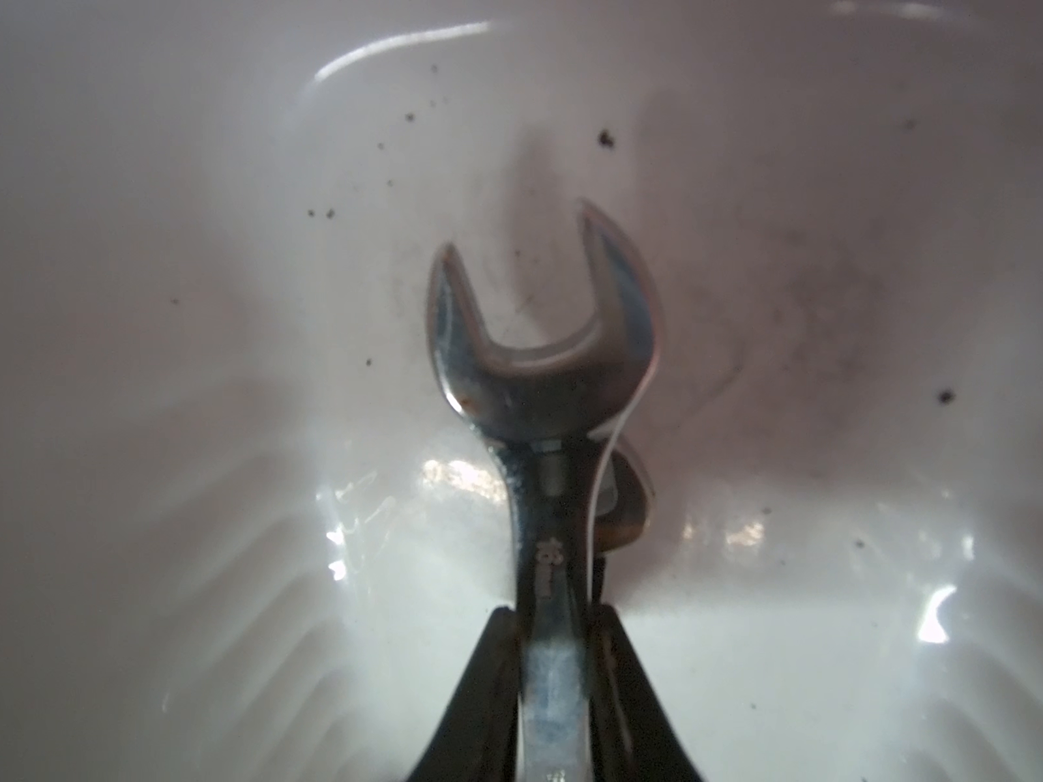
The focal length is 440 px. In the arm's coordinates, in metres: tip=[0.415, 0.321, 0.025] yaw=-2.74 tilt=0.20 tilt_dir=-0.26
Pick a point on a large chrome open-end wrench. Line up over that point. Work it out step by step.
Large chrome open-end wrench: at (549, 400)
Spot straight below the gripper: (551, 635)
Gap right in the image ≈ -0.001 m
Gap up in the image ≈ 0.052 m
Image right, in the arm's axes = (cos(yaw), sin(yaw)) = (cos(-2.74), sin(-2.74)) = (-0.920, -0.391)
Image up, in the arm's axes = (-sin(yaw), cos(yaw)) = (0.391, -0.920)
Move = gap right * image right + gap up * image up = -0.001 * (-0.920, -0.391) + 0.052 * (0.391, -0.920) = (0.021, -0.047) m
Goal = tip + move = (0.415, 0.321) + (0.021, -0.047) = (0.436, 0.274) m
Length of the move = sqrt(0.021^2 + (-0.047)^2) = 0.051 m
Already lined up (within 0.02 m)? 0.051 >= 0.02, so no
